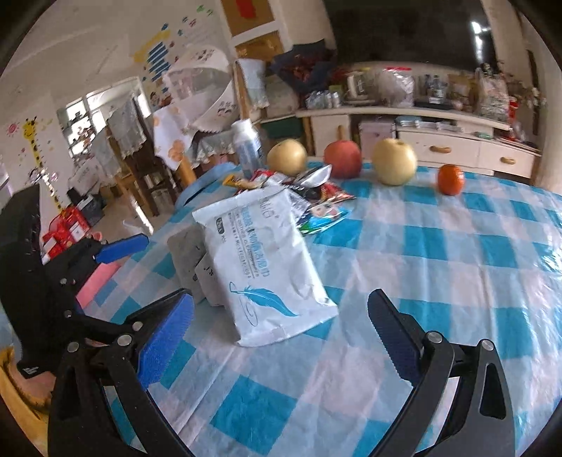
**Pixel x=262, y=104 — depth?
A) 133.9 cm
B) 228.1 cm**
A

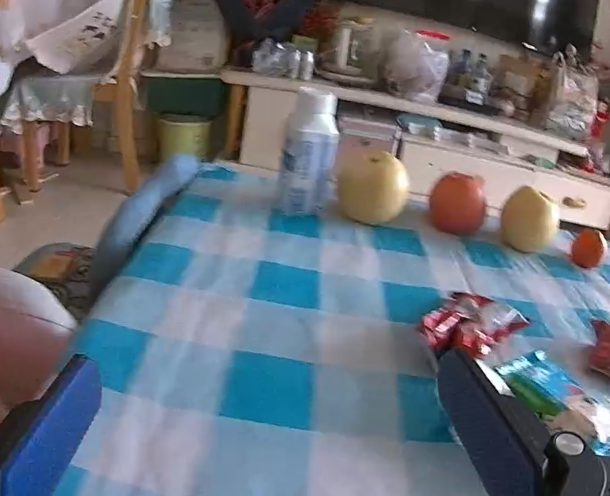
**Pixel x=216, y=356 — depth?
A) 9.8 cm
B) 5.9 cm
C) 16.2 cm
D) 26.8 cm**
D

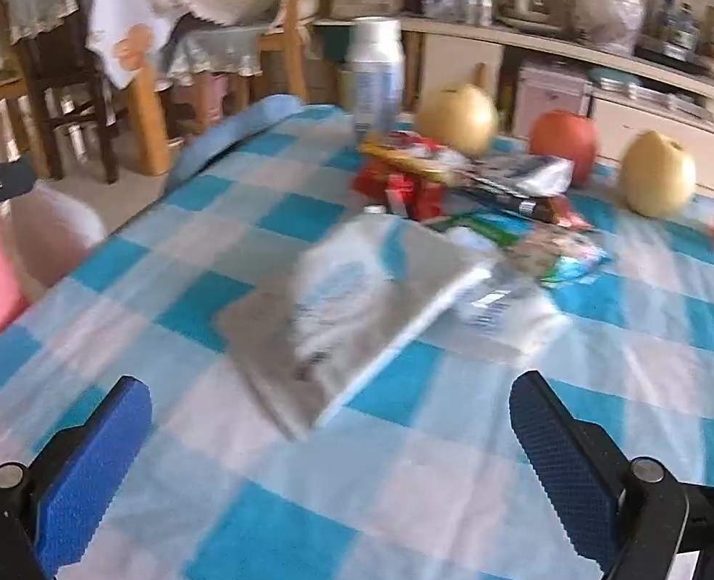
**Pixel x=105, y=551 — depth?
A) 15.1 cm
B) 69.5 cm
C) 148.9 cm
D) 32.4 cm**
A

